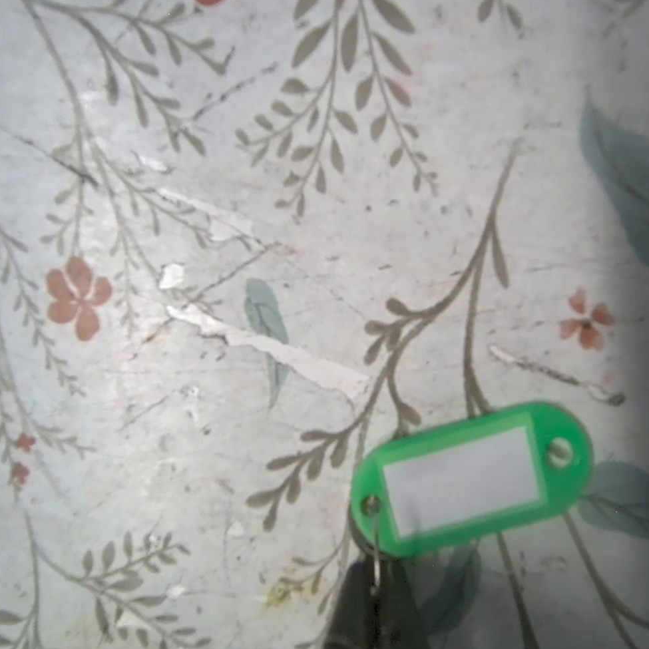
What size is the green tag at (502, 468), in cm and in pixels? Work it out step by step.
Actual span ≈ 5.1 cm
Edges: (351, 514), (589, 443)
Apparent span = √((589 - 351)² + (514 - 443)²) = 248 px
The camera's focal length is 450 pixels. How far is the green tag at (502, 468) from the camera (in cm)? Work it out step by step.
Distance from the camera = focal length × actual span / apparent span = 450 × 5.1 / 248 = 9.3 cm
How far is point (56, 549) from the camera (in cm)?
9.7
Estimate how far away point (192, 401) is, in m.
0.093
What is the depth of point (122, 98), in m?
0.086
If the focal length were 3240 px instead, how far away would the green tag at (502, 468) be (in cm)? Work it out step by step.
Distance from the camera = focal length × actual span / apparent span = 3240 × 5.1 / 248 = 66.6 cm
